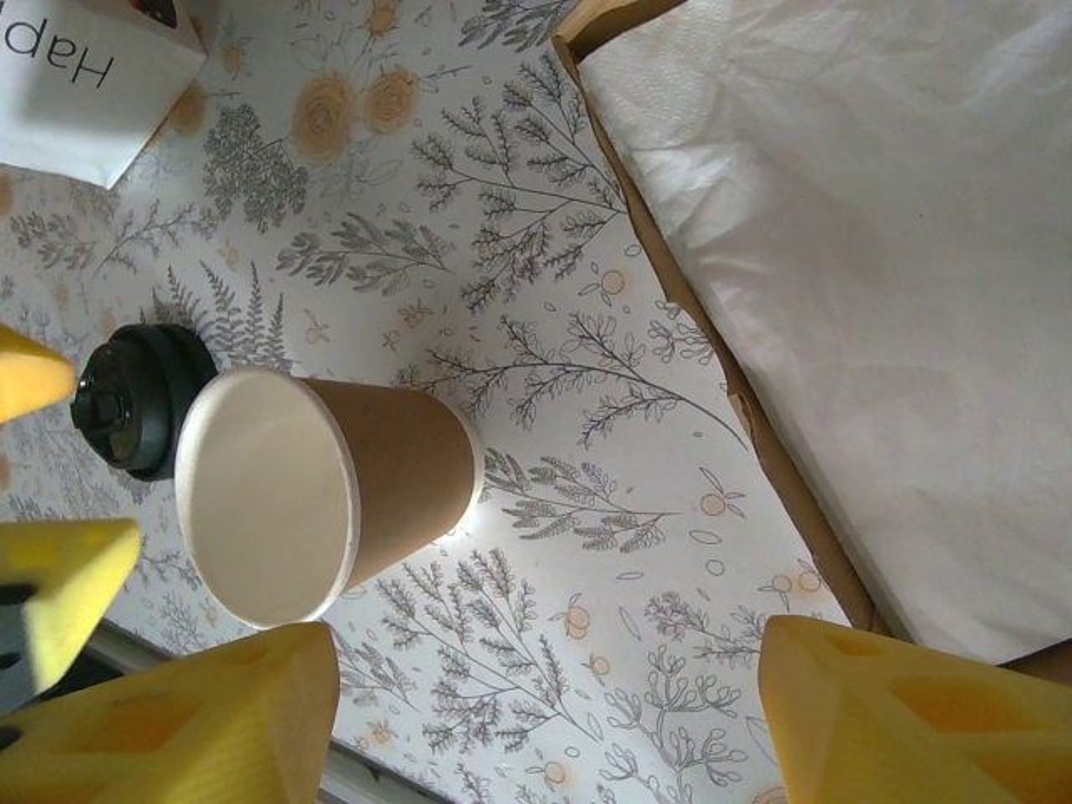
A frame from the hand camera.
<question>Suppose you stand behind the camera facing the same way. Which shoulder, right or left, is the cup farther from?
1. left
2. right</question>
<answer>2</answer>
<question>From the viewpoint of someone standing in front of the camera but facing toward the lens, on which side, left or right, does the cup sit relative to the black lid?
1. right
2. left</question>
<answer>2</answer>
